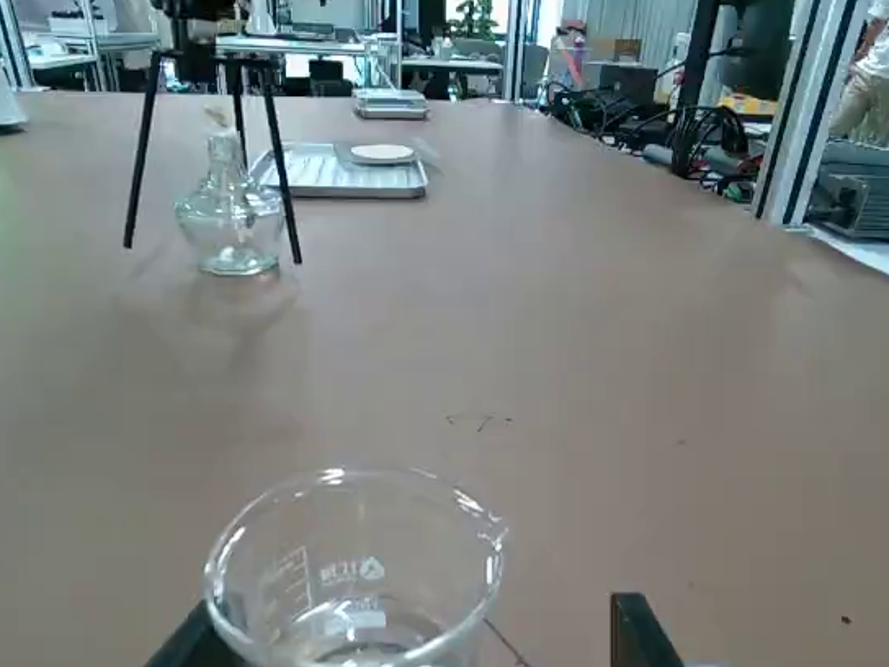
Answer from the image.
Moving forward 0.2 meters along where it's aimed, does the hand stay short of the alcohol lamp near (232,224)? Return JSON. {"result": true}
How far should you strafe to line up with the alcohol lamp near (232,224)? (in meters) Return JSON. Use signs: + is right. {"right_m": -0.155}
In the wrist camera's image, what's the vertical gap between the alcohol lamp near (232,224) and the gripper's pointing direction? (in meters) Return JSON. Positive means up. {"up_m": 0.126}
